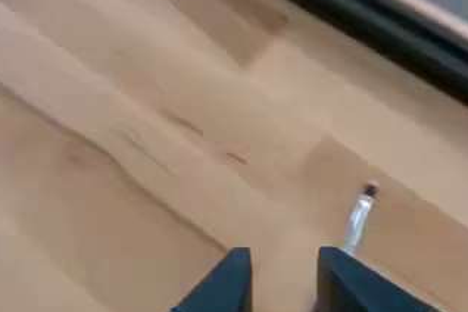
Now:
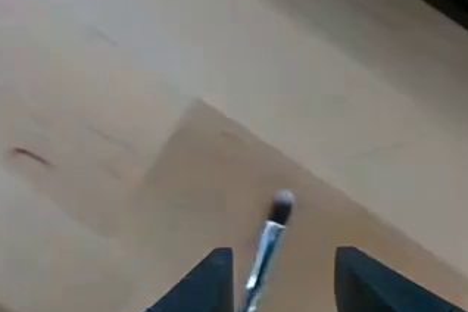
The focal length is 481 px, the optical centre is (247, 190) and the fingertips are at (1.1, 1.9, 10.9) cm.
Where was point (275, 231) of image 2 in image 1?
[367, 201]
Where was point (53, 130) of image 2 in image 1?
[249, 147]
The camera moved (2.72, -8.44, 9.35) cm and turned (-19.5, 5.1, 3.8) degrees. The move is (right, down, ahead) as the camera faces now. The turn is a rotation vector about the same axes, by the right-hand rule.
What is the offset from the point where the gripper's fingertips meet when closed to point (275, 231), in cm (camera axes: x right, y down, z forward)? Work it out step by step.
Same point in image 1: (367, 201)
Lens distortion: small
Without the rotation = (367, 201) rotated by (19.5, -5.1, -3.8) degrees = (322, 26)
Disparity in y = 26 - 231 = -205 px
Pixels from centre = 26 - 190 = -164 px
Depth = (focal length * move down - pixels from centre * move ahead) / disparity = (481 * (-8.44) - (-164) * 9.35) / (-205) = (-4059.64 - (-1533.4)) / (-205) = -2526.24 / (-205) = 12.3 cm
Right of the camera = (x - centre x) * depth / focal length = (275 - 247) * 12.3 / 481 = 0.7 cm
Down from the camera = (y - centre y) * depth / focal length = (231 - 190) * 12.3 / 481 = 1.0 cm
From the fingertips = (right, down, depth) - fingertips = (0.7, 1.0, 12.3) - (1.1, 1.9, 10.9) = (-0.4, -0.9, 1.4) cm
Would closing now pinch that exact spot? no
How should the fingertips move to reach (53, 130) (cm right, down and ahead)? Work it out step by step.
Same point in image 1: (249, 147)
Lens distortion: small
Without the rotation = (249, 147) rotated by (19.5, -5.1, -3.8) degrees = (195, -29)
Disparity in y = -29 - 130 = -159 px
Pixels from centre = -29 - 190 = -219 px
Depth = (focal length * move down - pixels from centre * move ahead) / disparity = (481 * (-8.44) - (-219) * 9.35) / (-159) = (-4059.64 - (-2047.65)) / (-159) = -2011.99 / (-159) = 12.7 cm
Right of the camera = (x - centre x) * depth / focal length = (53 - 247) * 12.7 / 481 = -5.1 cm
Down from the camera = (y - centre y) * depth / focal length = (130 - 190) * 12.7 / 481 = -1.6 cm
From the fingertips = (right, down, depth) - fingertips = (-5.1, -1.6, 12.7) - (1.1, 1.9, 10.9) = (-6.2, -3.5, 1.8) cm
Would closing now pinch that exact spot? no
